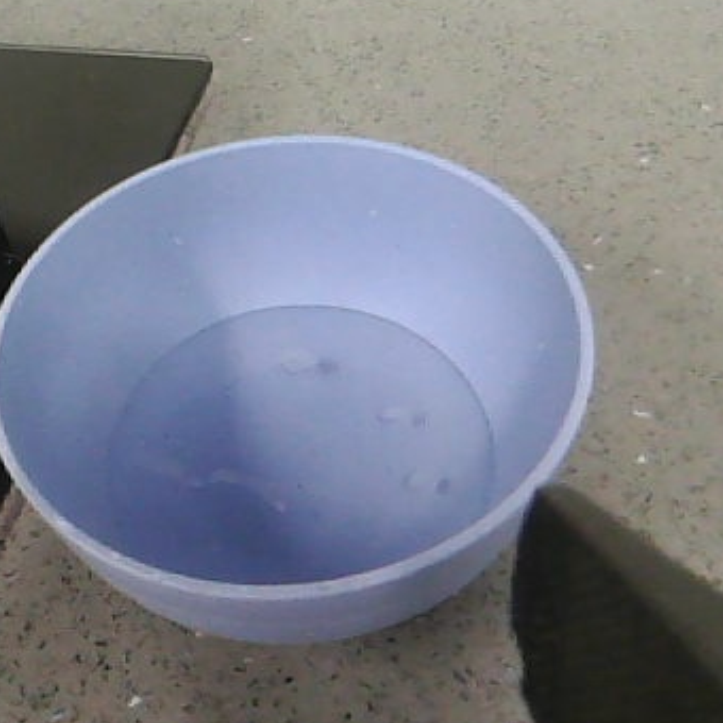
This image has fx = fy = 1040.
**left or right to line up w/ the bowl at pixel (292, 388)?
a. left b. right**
b

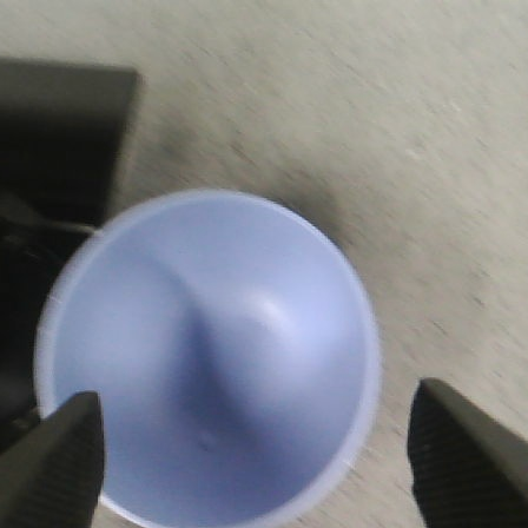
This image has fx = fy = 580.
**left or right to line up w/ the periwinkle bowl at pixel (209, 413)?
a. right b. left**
b

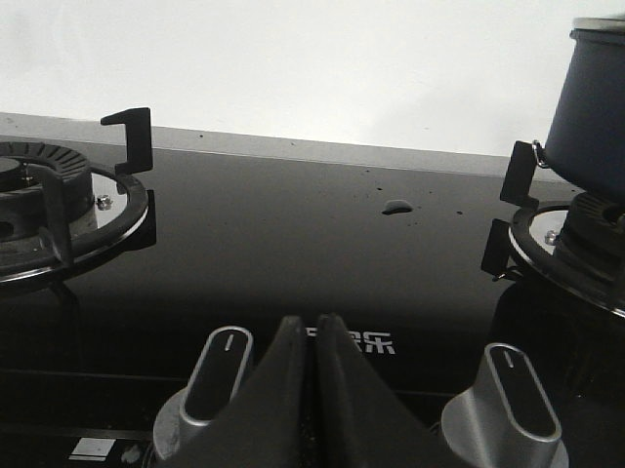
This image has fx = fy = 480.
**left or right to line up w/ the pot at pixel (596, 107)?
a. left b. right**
b

